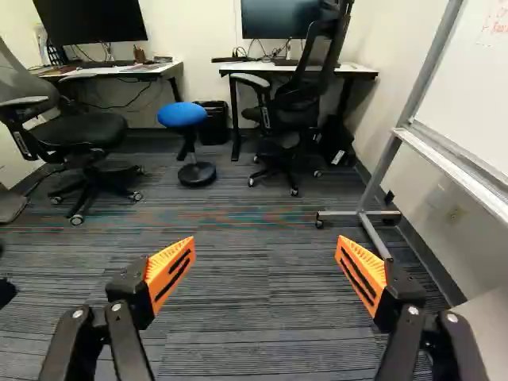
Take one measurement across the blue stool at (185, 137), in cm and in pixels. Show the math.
True size ≈ 63.3 cm
Edge pixels: (180, 103), (193, 186)
Apparent size = sqrt((193 - 180)^2 + (186 - 103)^2) = 84 px
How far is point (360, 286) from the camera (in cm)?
13.9
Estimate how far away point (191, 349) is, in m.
0.802
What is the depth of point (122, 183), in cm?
162.6
